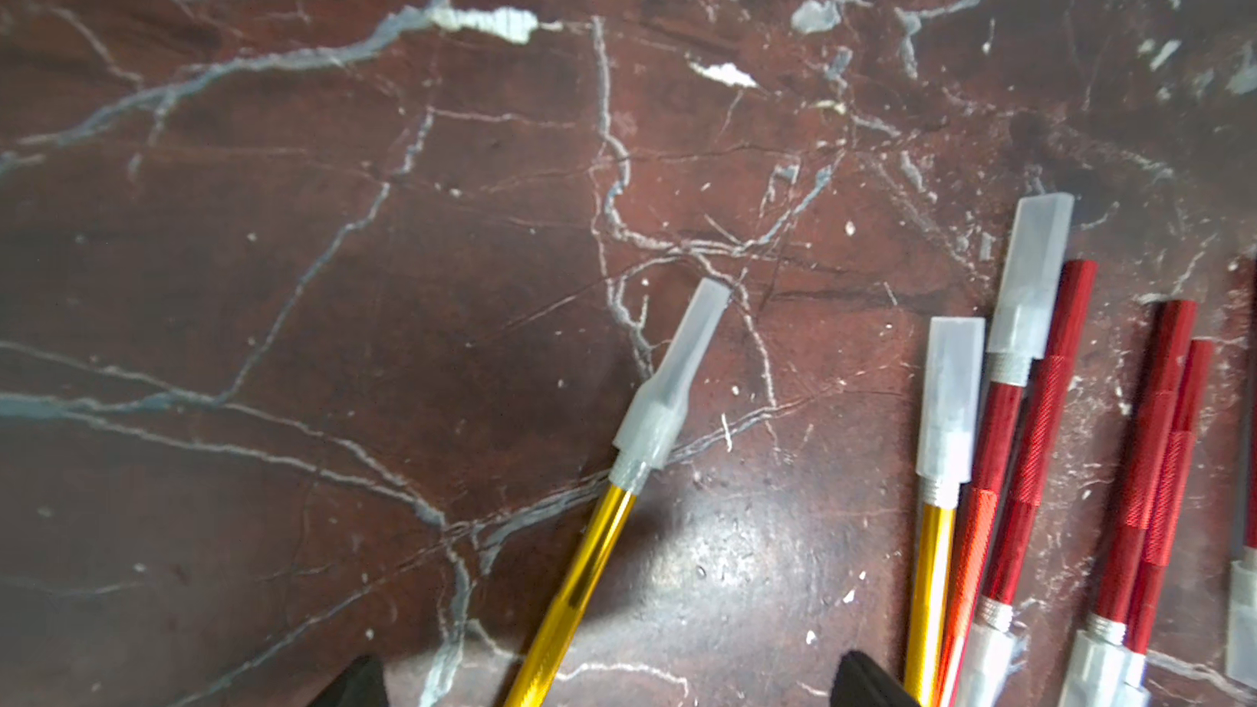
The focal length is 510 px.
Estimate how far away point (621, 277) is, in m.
0.12
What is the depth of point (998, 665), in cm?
14.6
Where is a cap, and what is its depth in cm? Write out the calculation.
Position in the image: (648, 431)
Edge pixels: (622, 487), (718, 283)
Size in the image = √((718 − 622)² + (487 − 283)²) = 225 px
Physical size ≈ 5.1 cm
Distance from the camera = focal length × physical size ÷ size in the image = 510 × 5.1 ÷ 225 = 11.6 cm
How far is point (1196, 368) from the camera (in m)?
0.16
